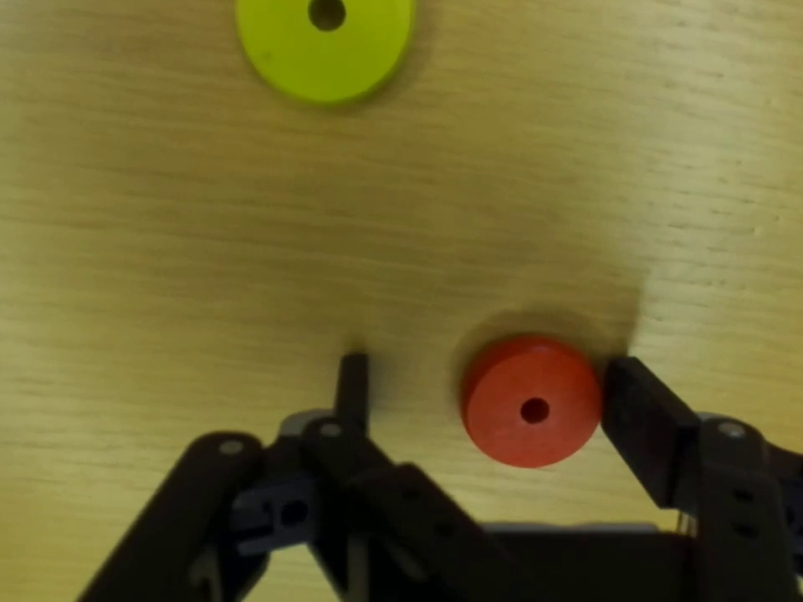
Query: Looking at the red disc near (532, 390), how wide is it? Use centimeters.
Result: 3.6
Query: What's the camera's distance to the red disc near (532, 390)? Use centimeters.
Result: 15.9
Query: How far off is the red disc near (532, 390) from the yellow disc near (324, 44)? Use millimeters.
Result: 97
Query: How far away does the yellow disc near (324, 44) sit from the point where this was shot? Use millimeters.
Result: 128
